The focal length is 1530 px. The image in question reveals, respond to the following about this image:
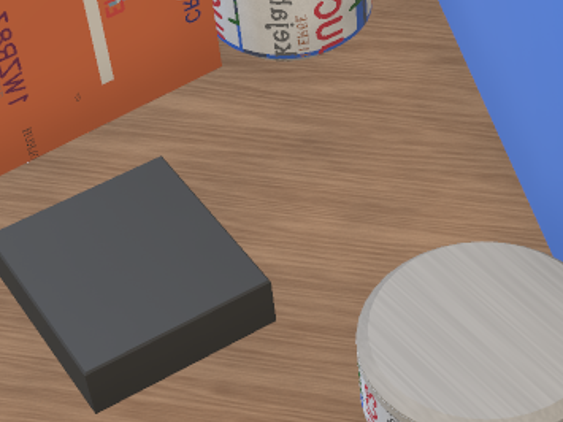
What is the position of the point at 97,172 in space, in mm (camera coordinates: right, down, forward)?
(-73, -15, 618)

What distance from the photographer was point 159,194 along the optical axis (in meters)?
0.573

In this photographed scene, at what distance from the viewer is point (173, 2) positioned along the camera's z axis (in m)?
0.622

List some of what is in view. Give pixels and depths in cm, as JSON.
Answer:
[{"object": "can", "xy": [484, 364], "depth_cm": 48.5}, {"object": "box", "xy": [132, 281], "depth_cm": 54.2}]

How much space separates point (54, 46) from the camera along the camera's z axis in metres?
0.600

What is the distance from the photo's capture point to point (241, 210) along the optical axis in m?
0.595

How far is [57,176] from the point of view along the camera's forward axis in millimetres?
618

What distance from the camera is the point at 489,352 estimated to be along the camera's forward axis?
0.488m

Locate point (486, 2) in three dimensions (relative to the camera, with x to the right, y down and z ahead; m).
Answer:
(0.079, -0.081, 0.592)

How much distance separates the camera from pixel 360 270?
22.32 inches

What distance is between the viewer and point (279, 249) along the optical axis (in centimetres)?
57.8
